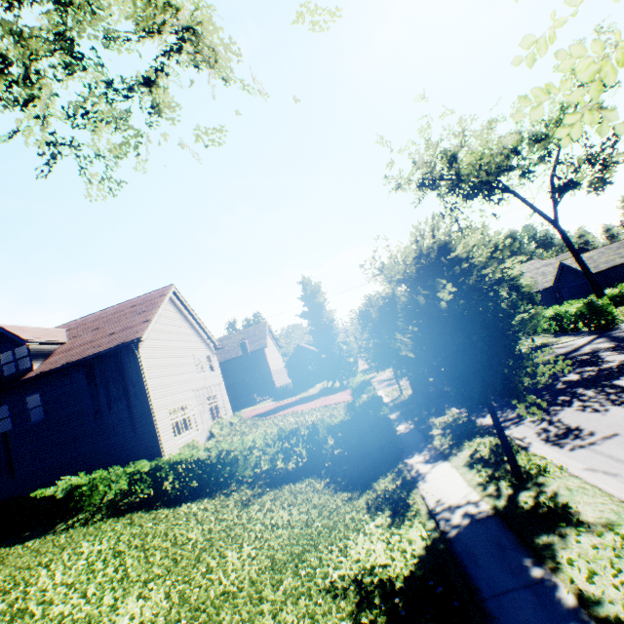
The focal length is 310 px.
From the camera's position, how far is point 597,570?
431 cm

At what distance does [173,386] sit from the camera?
63.1 ft

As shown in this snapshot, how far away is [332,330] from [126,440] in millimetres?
24913

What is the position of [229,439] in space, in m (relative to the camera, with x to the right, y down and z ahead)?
(-5.06, 7.81, 19.16)

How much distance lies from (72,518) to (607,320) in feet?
99.7

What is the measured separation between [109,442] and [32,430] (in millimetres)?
4669

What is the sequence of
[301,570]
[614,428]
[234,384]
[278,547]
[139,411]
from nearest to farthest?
[301,570], [278,547], [614,428], [139,411], [234,384]

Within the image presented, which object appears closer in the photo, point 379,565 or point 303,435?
point 379,565

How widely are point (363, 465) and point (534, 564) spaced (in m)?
6.56

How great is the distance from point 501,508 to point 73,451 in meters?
20.2

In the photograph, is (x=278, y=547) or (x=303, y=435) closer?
(x=278, y=547)

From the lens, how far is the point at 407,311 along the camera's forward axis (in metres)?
7.68

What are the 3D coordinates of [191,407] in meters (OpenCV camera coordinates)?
(-7.94, 6.27, 20.58)

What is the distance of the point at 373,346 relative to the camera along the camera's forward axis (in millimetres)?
14766

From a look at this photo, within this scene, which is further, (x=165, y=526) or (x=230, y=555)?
(x=165, y=526)

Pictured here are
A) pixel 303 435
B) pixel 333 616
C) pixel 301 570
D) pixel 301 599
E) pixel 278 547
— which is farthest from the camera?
pixel 303 435

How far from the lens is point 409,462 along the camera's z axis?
10094mm

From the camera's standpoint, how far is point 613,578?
13.8 ft

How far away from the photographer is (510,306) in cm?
604

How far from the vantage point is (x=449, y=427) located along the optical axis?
1198 cm

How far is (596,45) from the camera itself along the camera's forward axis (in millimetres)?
1261

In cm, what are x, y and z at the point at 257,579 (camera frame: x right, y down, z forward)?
(-107, 531, 619)

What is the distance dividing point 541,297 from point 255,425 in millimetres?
40271
